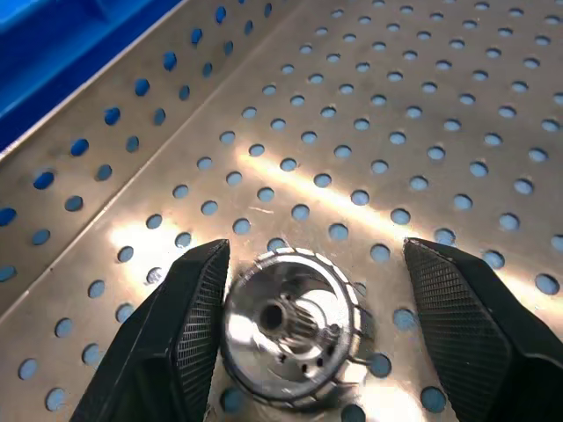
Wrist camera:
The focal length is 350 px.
i need the depth for pixel (515,201)
Use inches.
4.5 inches
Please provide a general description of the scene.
A round, shiny metal part with a hollow central post rests on a perforated metal surface. Two black, ridged gripper fingers are positioned on either side of it. A bright blue object is partly visible in the upper left corner.
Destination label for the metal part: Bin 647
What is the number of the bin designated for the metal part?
The metal part is designated for bin 647.
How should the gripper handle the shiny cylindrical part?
It should close both fingers evenly around the outer rim and lift the part gently to avoid scratching or tipping it.
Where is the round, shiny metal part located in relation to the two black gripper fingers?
Between the two black fingers.
Need depth of the point at (287,329) from the camera. Use inches.
3.5 inches
